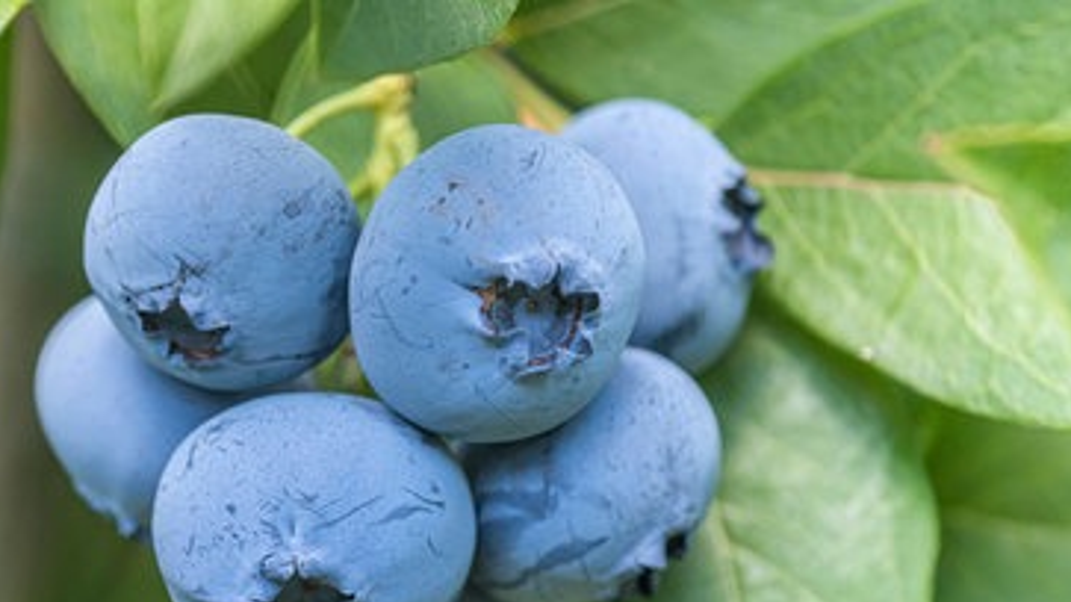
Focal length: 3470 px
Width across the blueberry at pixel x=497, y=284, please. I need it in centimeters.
1.5 cm.
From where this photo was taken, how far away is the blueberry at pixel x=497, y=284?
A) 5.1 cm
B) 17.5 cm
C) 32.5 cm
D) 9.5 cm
B) 17.5 cm
